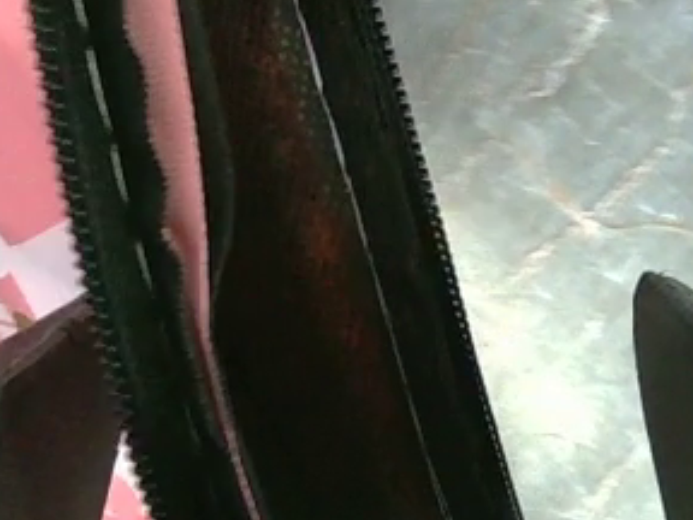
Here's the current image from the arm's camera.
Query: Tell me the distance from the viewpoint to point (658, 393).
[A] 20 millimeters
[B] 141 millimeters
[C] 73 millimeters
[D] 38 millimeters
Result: [B] 141 millimeters
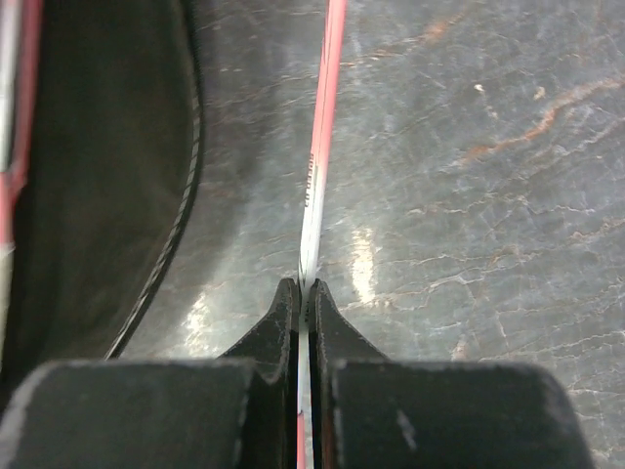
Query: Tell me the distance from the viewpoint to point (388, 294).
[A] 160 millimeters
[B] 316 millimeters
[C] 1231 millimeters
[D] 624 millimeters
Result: [B] 316 millimeters
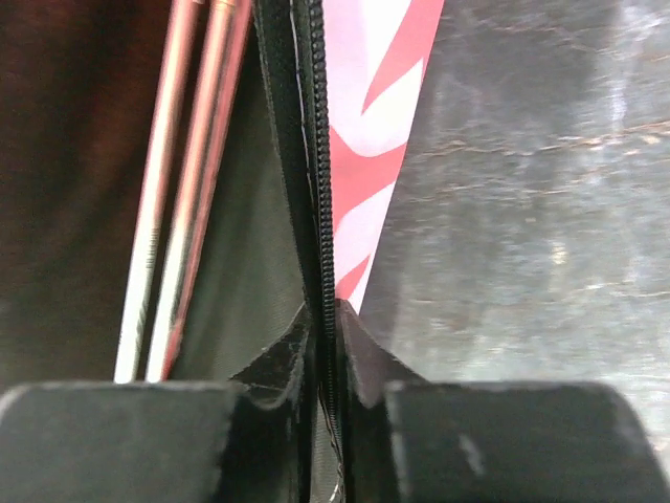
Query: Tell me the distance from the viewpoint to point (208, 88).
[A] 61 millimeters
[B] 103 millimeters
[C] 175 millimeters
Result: [C] 175 millimeters
